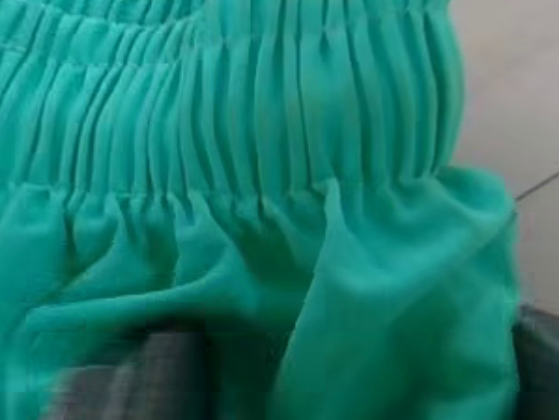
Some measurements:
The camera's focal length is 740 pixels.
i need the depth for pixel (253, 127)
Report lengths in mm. 88 mm.
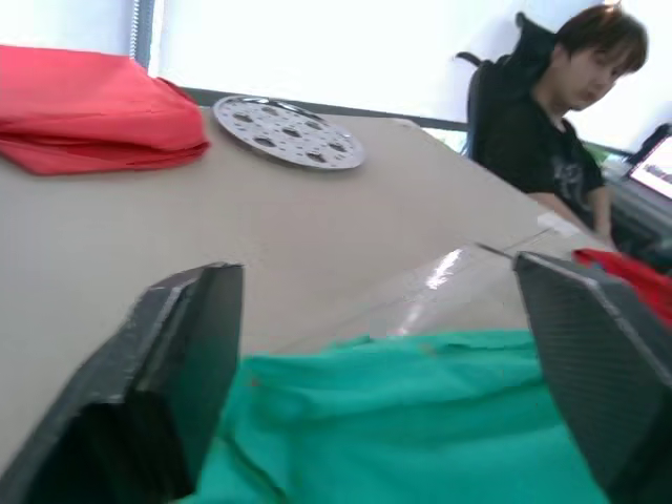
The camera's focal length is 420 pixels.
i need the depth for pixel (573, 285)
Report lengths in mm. 77 mm.
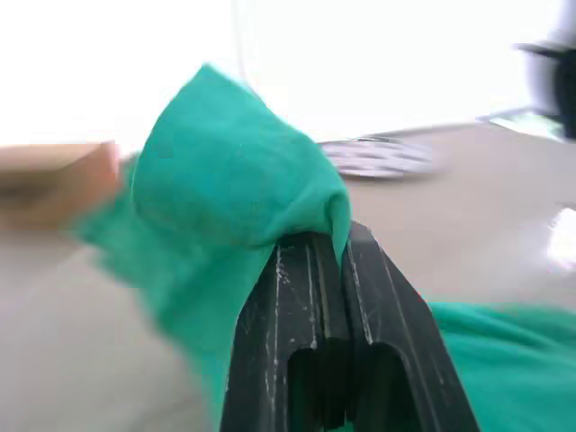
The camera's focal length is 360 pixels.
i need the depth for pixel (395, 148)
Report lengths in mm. 732 mm.
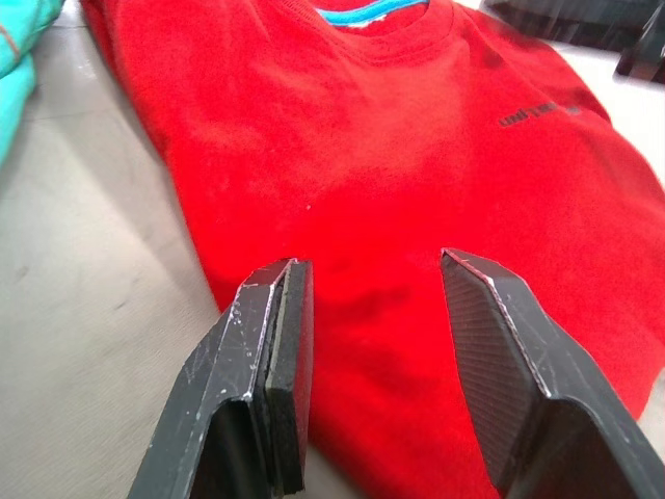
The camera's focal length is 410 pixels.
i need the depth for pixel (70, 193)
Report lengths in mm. 125 mm.
